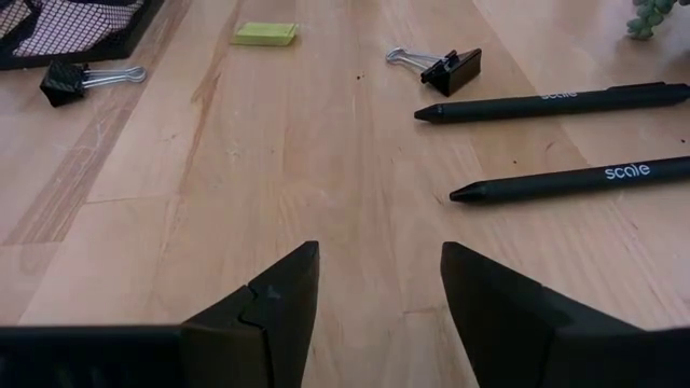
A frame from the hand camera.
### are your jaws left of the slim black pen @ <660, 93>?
yes

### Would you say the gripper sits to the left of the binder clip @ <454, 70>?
yes

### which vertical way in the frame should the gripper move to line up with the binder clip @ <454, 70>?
up

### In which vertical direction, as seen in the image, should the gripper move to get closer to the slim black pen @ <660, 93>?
up

